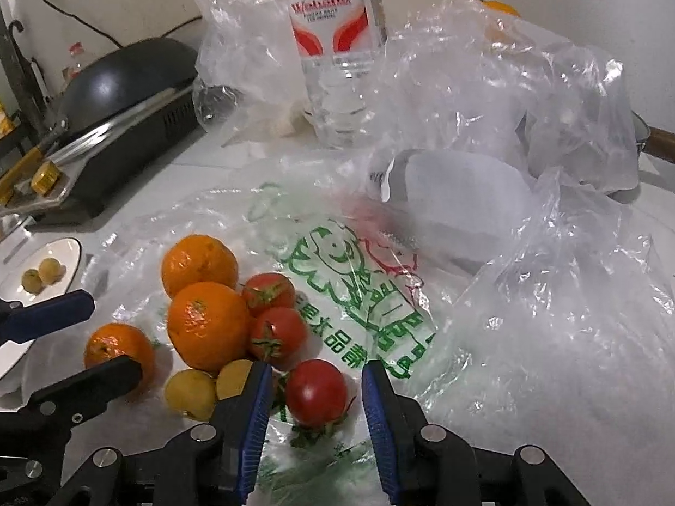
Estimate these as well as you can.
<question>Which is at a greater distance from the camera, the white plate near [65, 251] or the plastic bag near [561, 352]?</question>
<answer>The white plate</answer>
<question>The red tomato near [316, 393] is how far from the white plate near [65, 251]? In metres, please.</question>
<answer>0.295 m</answer>
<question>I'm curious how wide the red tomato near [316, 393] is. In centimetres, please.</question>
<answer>2.5 cm</answer>
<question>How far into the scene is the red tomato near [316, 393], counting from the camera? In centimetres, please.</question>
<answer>12.4 cm</answer>
